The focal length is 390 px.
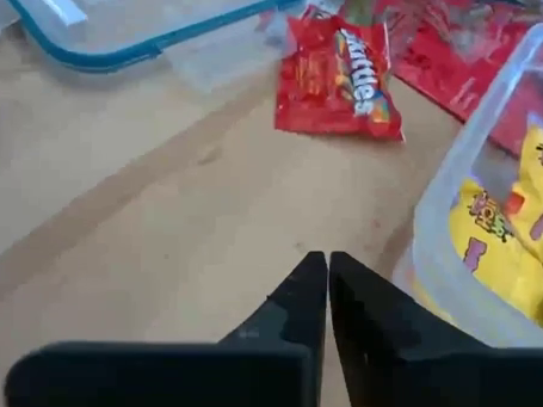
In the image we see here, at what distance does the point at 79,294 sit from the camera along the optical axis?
0.145 m

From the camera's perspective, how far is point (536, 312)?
15.4 cm

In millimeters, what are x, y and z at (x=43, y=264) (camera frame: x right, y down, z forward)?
(-86, 23, 148)

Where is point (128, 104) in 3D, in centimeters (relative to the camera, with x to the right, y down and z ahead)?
(-7.2, -5.0, 19.7)

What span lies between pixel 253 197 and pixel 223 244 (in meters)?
0.029

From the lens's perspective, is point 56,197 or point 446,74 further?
point 446,74

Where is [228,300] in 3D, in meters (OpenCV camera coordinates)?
(-0.017, 0.039, 0.158)

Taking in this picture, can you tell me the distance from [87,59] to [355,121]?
0.467ft

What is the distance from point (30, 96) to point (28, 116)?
0.013 meters

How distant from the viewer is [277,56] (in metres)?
0.237

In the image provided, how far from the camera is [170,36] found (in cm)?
21.3

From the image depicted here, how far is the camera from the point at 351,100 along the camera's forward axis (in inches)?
8.56

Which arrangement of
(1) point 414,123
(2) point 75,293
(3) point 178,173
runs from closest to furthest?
(2) point 75,293
(3) point 178,173
(1) point 414,123

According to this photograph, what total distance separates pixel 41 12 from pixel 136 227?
13.7 centimetres

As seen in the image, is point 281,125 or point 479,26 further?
point 479,26

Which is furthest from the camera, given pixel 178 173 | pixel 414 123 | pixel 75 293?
pixel 414 123

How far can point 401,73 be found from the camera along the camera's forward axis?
0.251 meters

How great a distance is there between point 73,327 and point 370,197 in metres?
0.147

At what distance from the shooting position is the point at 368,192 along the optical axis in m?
0.205

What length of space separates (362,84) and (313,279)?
0.166 meters

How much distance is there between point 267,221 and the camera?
18.2cm

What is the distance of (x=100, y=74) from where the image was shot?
203 mm

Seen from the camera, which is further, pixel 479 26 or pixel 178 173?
pixel 479 26
